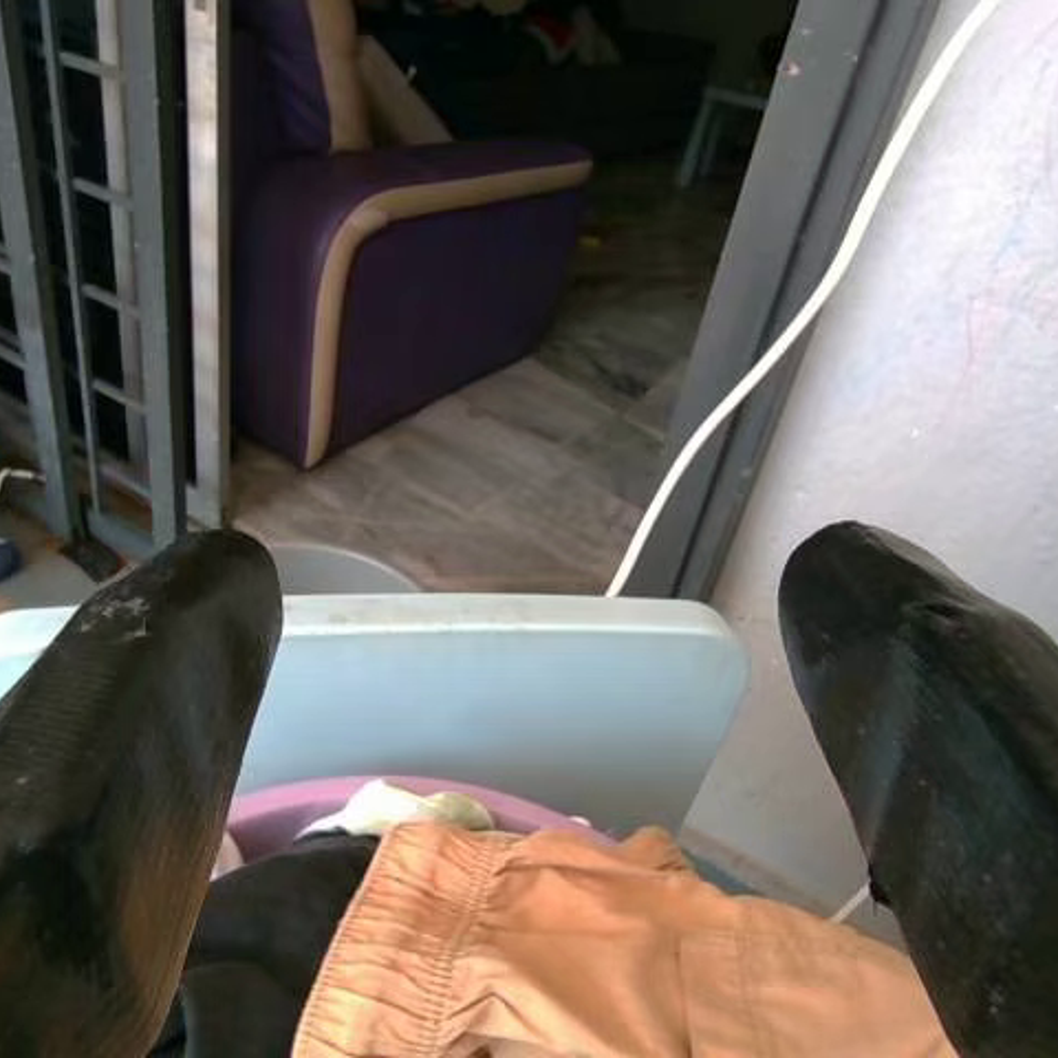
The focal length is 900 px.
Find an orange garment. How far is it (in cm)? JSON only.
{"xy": [486, 946], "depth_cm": 25.5}
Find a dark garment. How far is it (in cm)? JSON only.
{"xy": [272, 915], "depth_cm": 26.7}
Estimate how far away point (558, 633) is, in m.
0.41
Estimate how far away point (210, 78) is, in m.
1.05
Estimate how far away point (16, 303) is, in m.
1.12
